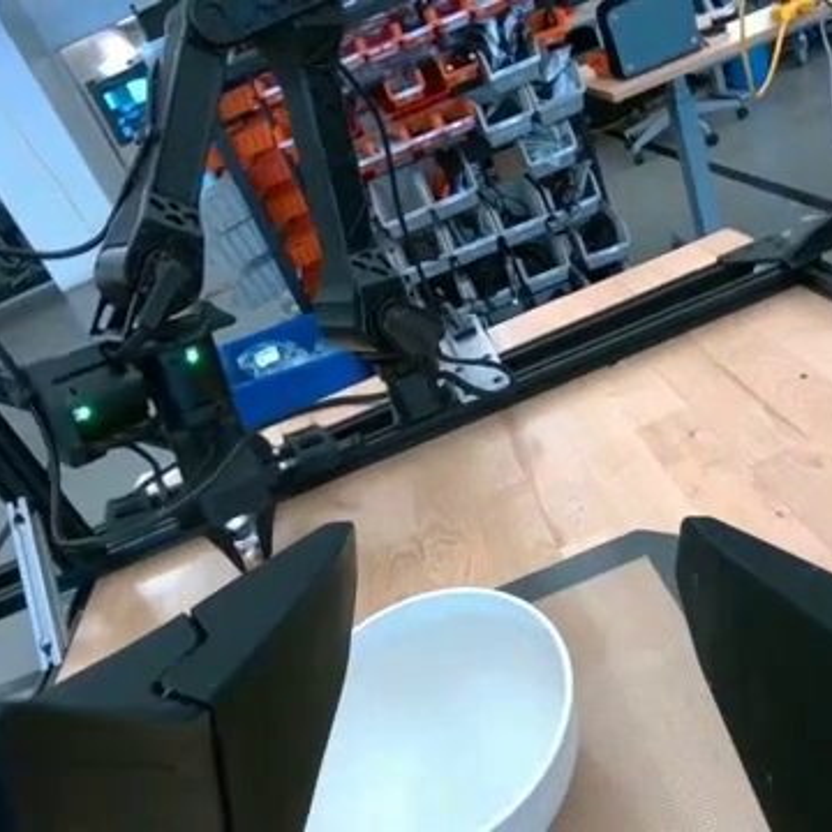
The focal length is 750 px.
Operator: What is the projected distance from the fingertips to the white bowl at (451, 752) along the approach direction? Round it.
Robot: 22 cm
